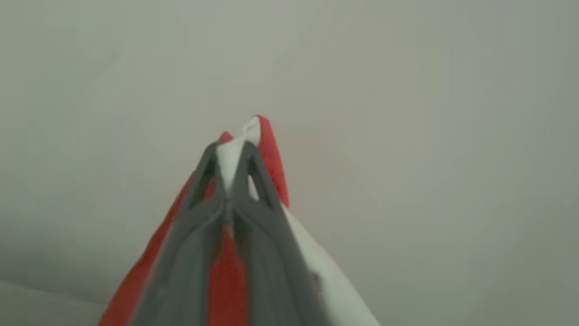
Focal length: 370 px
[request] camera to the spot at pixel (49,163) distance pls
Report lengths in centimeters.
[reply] 30.2 cm
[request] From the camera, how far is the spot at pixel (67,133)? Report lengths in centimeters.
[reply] 29.4 cm
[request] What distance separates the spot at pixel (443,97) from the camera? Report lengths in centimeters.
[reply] 37.8 cm
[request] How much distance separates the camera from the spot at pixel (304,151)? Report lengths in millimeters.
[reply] 367 mm
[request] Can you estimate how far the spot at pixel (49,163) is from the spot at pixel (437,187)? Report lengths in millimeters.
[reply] 396 mm
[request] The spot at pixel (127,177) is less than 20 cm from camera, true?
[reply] no
